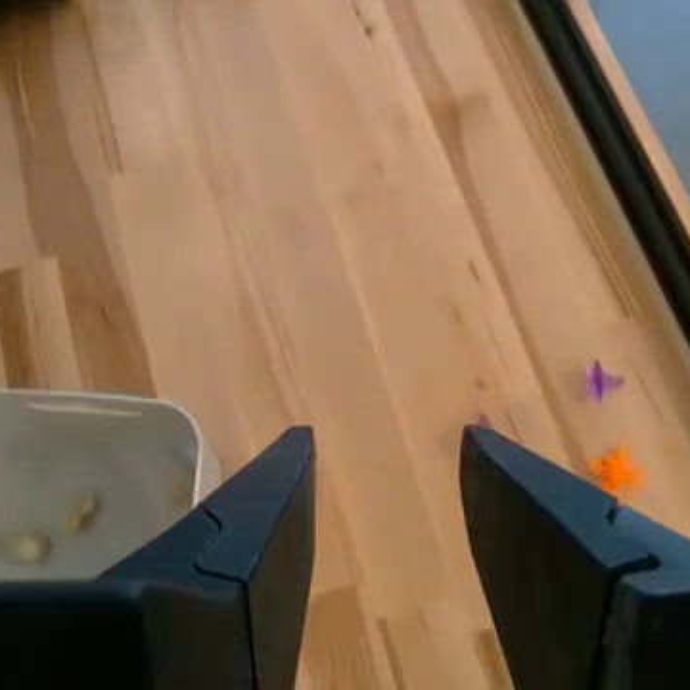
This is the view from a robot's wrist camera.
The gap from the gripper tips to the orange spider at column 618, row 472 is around 298 mm.
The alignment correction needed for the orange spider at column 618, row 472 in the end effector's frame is 151 mm right and 140 mm down.
